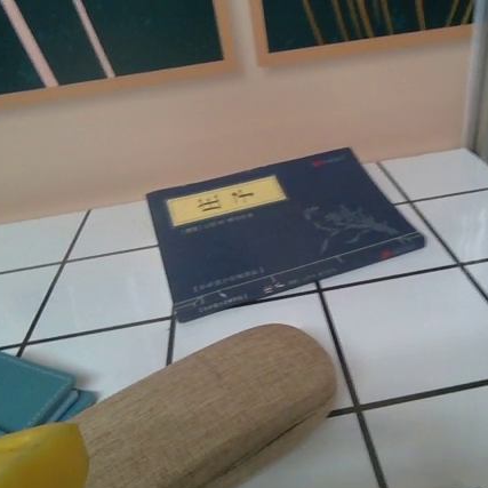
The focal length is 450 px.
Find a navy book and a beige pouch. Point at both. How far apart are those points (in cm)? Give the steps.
Navy book: pixel (252, 234), depth: about 34.0 cm
Beige pouch: pixel (183, 434), depth: about 18.0 cm
Offset in the image plane: about 9.6 cm
Depth offset = 34.0 - 18.0 = 16.0 cm
Total distance = sqrt(offset in the image plane^2 + depth offset^2) = sqrt(9.6^2 + 16.0^2) = 18.7 cm
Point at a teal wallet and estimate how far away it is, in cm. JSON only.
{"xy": [2, 394], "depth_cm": 23.6}
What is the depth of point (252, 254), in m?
0.326
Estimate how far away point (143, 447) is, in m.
0.178
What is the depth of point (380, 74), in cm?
45.5
